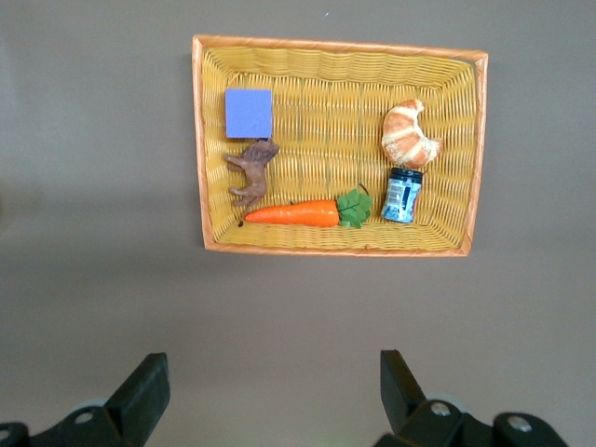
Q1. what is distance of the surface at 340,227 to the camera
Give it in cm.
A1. 56.0 centimeters

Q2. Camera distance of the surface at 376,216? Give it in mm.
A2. 574 millimeters

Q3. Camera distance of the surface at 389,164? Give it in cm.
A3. 55.9 centimeters

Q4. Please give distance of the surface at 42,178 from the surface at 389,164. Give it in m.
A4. 0.526 meters

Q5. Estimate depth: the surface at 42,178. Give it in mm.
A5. 535 millimeters

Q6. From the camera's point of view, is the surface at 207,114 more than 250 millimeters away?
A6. yes

